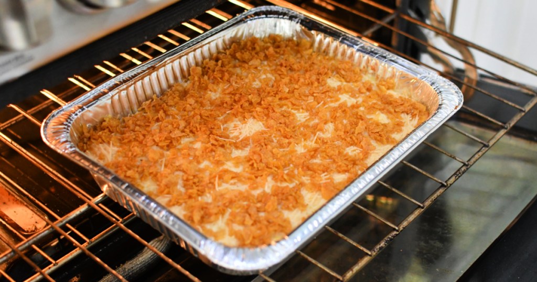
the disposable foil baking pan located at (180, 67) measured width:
22.7 cm
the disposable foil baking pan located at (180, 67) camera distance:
83.4 cm
